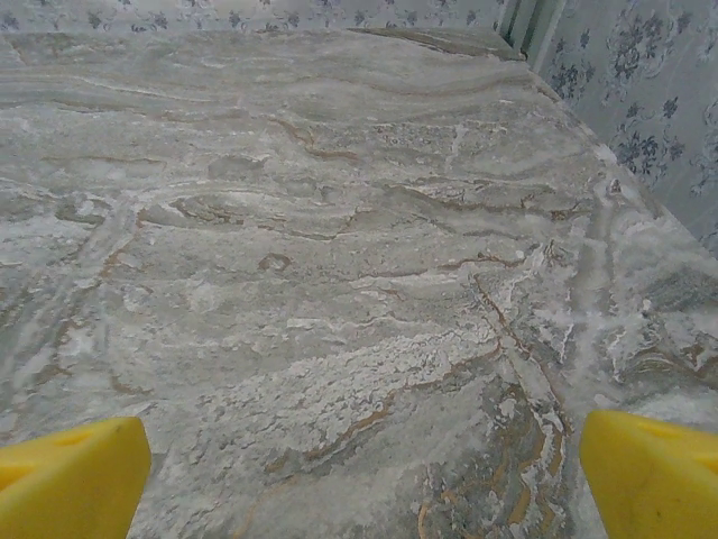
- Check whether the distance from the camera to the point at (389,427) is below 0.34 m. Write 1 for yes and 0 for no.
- 1
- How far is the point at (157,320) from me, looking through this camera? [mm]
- 185 mm
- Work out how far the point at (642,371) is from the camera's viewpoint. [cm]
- 18.7 cm
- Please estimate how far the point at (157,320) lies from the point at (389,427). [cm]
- 10.6 cm
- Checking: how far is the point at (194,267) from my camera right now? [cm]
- 20.4 cm
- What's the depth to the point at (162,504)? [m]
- 0.141 m
